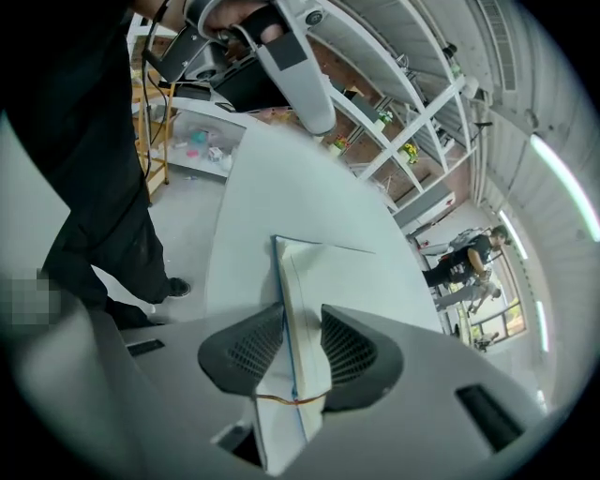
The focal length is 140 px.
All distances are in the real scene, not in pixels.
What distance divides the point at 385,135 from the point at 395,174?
2.590 ft

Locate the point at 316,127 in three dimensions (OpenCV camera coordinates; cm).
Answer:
(1.2, -8.7, 9.5)

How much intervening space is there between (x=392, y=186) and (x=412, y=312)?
2.644 metres

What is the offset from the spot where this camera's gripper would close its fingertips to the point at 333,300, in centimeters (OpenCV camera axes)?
(4.0, 1.3, 3.3)

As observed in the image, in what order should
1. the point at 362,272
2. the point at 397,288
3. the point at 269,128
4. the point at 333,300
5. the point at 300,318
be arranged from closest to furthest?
the point at 300,318 < the point at 333,300 < the point at 362,272 < the point at 397,288 < the point at 269,128

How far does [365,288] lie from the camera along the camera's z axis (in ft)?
0.600

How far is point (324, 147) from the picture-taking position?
120.4 centimetres

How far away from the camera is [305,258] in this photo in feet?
0.497

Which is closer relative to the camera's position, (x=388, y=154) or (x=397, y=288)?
(x=397, y=288)

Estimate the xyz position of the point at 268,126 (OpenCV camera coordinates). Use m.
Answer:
(-0.220, -0.741, 0.789)

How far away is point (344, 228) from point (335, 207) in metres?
0.048

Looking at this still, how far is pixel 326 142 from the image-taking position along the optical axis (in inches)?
54.62

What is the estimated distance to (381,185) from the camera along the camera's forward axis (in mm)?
1699

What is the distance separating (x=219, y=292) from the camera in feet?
0.301

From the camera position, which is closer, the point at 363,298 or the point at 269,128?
the point at 363,298

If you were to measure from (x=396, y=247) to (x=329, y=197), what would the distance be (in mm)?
254

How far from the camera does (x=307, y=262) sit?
150 mm

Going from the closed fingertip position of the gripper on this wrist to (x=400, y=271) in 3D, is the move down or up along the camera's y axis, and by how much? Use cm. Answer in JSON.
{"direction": "down", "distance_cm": 2.8}

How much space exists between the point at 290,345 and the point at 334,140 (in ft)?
6.063

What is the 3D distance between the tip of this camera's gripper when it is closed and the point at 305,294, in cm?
2.2

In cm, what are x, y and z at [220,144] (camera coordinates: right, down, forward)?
(-75.7, -86.8, 108.4)

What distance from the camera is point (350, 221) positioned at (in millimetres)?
268

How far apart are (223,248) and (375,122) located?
4.254ft

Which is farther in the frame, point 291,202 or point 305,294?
point 291,202

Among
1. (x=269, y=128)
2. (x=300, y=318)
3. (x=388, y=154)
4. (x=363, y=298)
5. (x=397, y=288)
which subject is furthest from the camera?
(x=388, y=154)

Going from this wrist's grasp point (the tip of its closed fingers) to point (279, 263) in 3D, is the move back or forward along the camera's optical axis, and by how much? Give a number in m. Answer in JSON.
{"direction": "forward", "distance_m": 0.026}

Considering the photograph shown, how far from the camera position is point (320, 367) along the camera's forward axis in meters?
0.090
